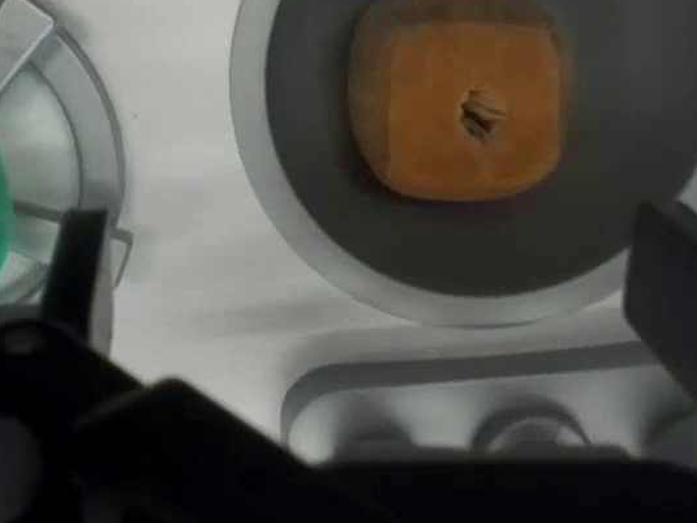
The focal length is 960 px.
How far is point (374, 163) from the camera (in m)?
0.314
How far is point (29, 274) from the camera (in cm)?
32.2
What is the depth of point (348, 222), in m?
0.321
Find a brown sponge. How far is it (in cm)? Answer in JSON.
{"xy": [460, 67], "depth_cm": 29.9}
